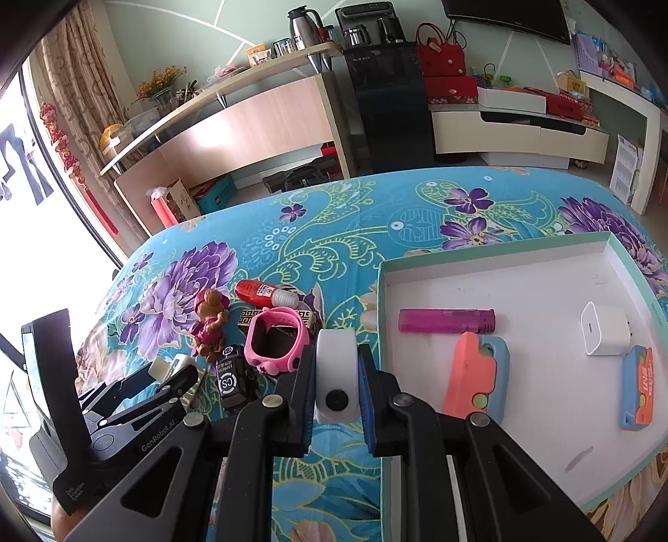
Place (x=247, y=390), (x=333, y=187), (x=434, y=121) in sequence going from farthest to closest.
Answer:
(x=434, y=121)
(x=333, y=187)
(x=247, y=390)

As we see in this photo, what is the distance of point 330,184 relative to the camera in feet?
1.294

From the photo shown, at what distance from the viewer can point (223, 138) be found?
123.8 centimetres

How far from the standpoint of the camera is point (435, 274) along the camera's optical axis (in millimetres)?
224

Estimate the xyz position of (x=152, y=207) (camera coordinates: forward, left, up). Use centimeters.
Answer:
(122.0, 109.5, 48.3)

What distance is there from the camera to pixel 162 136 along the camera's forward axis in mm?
1282

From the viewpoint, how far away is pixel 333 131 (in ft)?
2.678

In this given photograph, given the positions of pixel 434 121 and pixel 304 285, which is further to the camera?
pixel 434 121

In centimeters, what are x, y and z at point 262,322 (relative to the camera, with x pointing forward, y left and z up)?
(20.8, 5.9, -3.0)

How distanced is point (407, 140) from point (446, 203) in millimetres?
979

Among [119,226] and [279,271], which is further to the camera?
[119,226]

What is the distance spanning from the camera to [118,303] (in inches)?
14.34

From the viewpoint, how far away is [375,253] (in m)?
0.273

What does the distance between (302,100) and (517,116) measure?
1.136 meters

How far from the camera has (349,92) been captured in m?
1.112

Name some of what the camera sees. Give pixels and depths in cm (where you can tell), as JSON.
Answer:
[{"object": "white charger plug", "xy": [605, 329]}, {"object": "white smartwatch", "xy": [336, 375], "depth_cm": 10.5}, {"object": "purple lighter", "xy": [446, 321], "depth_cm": 18.5}, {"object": "teal-rimmed box lid", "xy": [381, 292], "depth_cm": 20.8}]

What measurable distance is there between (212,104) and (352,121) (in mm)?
913

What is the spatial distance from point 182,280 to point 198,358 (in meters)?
0.164
